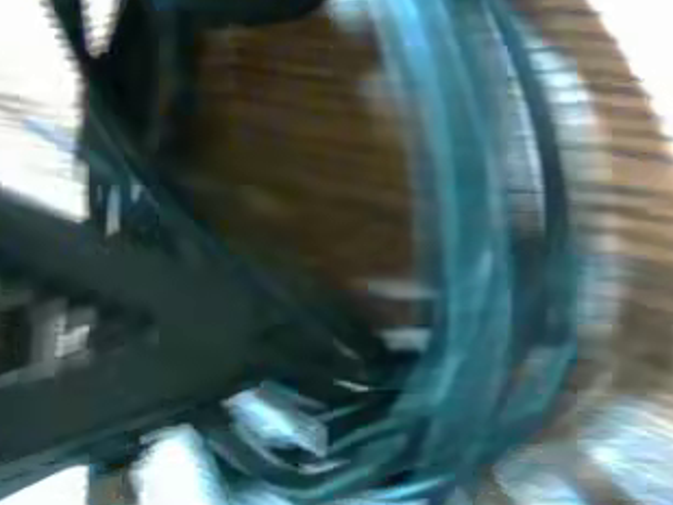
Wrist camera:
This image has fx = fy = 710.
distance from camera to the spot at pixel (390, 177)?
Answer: approx. 134 millimetres
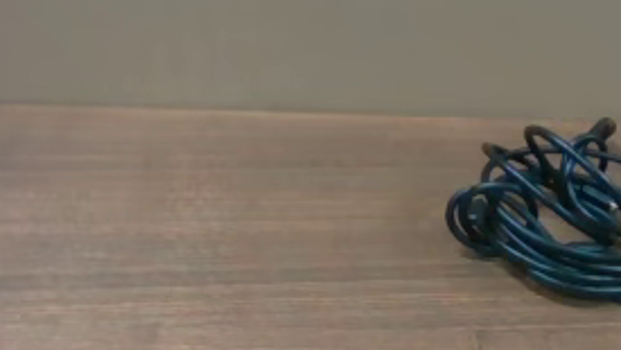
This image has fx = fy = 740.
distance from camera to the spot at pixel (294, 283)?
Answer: approx. 416 millimetres
